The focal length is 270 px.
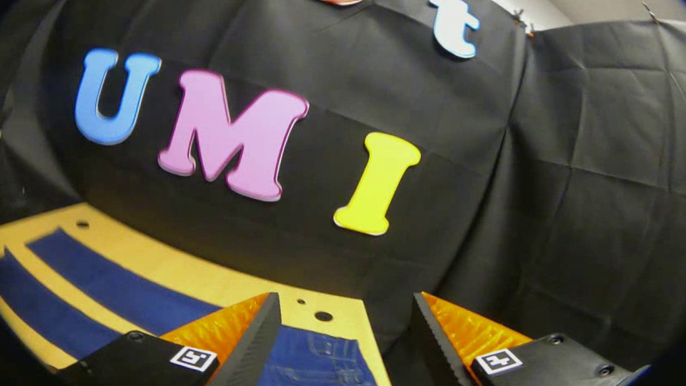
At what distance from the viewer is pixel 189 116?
558 mm

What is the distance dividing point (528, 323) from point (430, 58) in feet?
3.14

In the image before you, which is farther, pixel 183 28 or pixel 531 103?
pixel 531 103

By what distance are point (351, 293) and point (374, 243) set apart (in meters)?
0.20

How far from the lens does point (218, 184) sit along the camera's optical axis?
0.62m

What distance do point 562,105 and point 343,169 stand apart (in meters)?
0.81

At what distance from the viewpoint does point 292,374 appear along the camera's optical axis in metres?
0.39

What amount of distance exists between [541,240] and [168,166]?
1085 millimetres

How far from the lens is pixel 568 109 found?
624 mm

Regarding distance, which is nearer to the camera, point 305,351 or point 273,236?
point 305,351

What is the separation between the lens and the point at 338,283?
0.75 meters

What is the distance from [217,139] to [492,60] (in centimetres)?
91.6

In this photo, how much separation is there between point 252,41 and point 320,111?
0.930ft

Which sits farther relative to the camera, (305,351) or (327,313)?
(327,313)

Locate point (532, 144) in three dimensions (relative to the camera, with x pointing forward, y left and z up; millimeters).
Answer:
(709, -629, 171)

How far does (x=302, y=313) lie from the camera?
0.63 meters

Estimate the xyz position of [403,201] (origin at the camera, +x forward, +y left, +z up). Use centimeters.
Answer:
(71.6, -16.4, -2.7)

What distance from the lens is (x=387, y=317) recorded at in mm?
811

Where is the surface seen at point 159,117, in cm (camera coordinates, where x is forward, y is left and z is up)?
(54.9, 48.1, 21.3)

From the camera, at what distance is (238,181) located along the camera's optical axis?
618mm

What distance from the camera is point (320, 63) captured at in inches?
23.27
